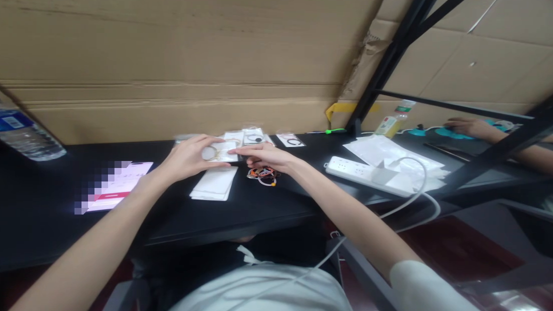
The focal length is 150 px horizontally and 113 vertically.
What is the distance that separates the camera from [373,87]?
0.535m

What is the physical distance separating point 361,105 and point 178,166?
0.653 metres

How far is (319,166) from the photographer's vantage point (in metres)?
0.466

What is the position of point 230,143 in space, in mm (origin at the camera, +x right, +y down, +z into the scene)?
(-112, -38, 368)

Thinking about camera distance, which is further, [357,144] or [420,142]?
[420,142]

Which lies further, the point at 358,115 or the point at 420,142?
the point at 420,142

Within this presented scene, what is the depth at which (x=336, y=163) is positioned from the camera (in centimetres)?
43.1

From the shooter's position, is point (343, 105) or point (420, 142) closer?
point (343, 105)

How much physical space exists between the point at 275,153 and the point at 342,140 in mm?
407

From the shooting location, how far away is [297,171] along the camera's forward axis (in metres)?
0.315

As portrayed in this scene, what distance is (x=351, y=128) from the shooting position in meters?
0.648

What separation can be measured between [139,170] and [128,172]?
0.85 inches

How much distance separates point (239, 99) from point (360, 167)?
44.0 cm

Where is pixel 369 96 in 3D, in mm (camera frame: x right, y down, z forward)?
(330, -280, 555)

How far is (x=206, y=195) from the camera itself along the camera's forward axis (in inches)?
12.51

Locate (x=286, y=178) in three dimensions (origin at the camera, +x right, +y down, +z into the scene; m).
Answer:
(0.024, 0.073, 0.393)

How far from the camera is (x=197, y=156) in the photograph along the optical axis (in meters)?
0.294

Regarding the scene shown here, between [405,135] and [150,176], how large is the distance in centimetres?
93.8

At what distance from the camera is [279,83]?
480mm

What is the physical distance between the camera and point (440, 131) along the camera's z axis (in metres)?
0.721

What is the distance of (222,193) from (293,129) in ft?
1.351
